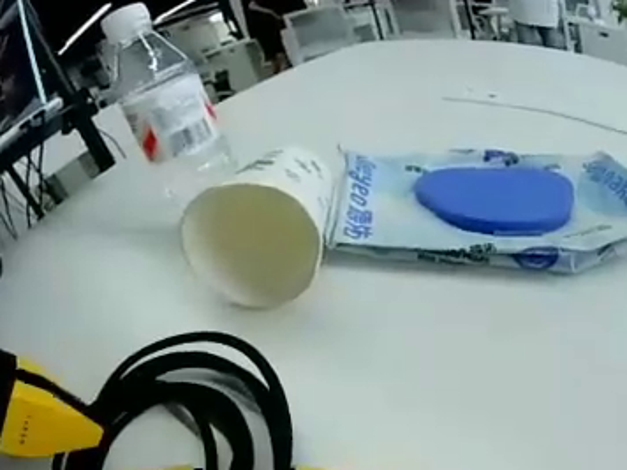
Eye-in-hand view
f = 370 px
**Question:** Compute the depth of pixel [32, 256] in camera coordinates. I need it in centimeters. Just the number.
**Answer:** 34.7

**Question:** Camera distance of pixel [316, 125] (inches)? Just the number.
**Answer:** 16.2

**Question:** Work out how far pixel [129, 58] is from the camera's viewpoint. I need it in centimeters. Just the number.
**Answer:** 20.2

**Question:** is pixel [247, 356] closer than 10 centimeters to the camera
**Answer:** no

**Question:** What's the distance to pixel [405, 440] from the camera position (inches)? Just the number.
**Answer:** 4.5

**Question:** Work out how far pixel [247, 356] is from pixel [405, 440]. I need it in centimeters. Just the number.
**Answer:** 7.4

